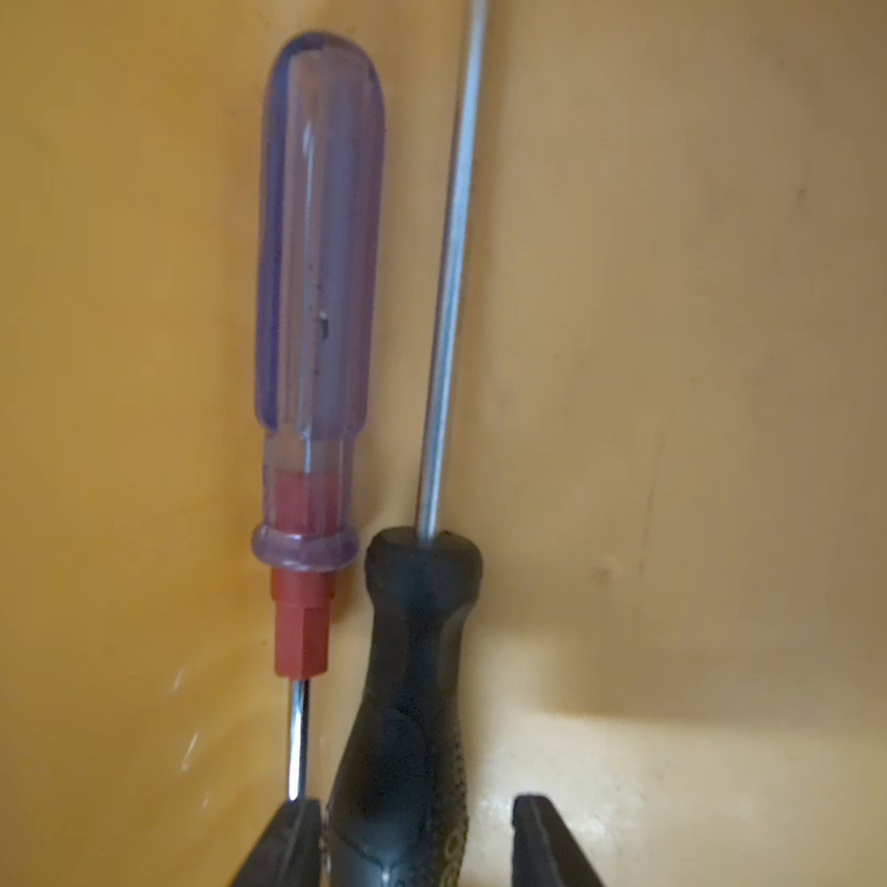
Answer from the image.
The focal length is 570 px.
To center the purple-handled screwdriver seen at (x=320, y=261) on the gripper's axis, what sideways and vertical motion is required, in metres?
The offset is 0.016 m to the left and 0.080 m up.
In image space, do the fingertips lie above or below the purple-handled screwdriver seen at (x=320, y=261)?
In the camera image, the fingertips are below the purple-handled screwdriver seen at (x=320, y=261).
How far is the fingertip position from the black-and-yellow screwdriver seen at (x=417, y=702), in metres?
I estimate 0.019 m.
